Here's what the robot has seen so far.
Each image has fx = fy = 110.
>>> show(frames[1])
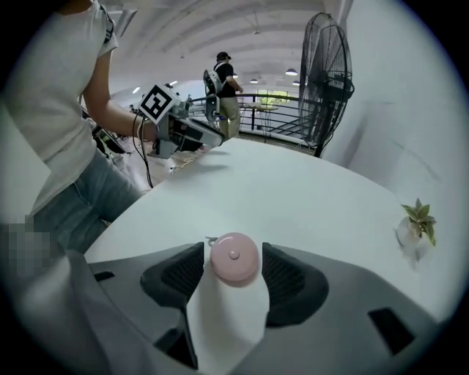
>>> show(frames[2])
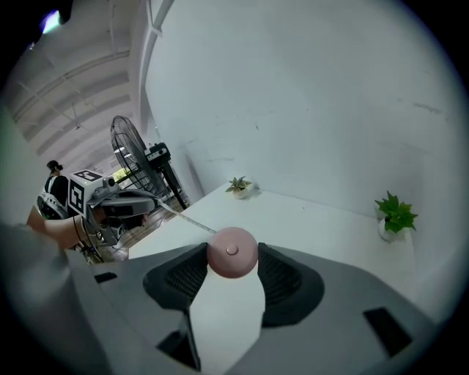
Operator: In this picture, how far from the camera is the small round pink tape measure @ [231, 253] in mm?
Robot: Roughly 94 millimetres
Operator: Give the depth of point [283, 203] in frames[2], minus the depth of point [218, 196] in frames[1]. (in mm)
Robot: 163 millimetres
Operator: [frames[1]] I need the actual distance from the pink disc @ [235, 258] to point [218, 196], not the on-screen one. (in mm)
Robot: Roughly 116 millimetres
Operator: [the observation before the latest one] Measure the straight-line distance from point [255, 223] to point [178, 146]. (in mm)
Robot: Roughly 239 millimetres
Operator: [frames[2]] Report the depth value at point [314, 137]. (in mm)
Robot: Roughly 235 millimetres
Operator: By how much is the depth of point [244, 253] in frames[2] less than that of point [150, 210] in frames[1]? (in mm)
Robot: 77 millimetres
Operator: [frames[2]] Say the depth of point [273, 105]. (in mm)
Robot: Roughly 264 millimetres
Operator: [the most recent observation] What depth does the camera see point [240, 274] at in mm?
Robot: Roughly 88 millimetres
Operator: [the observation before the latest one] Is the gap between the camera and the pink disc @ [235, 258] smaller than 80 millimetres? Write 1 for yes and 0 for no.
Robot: 0
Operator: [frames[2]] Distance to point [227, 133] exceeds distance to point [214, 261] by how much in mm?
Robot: Roughly 355 millimetres
